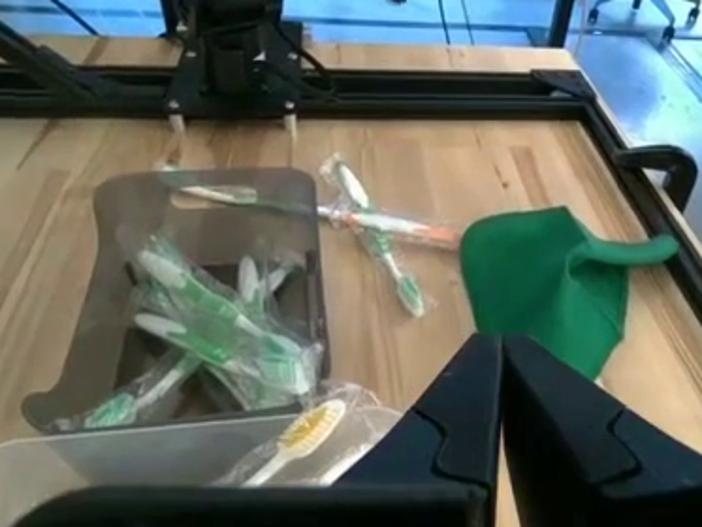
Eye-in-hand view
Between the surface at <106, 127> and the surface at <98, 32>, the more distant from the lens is the surface at <98, 32>.
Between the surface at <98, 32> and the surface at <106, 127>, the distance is 9 in.
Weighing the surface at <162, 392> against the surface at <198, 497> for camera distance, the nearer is the surface at <198, 497>.
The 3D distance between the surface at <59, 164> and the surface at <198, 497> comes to 23 in.
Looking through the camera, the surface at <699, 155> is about 87 in away.
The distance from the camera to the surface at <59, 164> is 23 in.
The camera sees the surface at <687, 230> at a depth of 19 in.
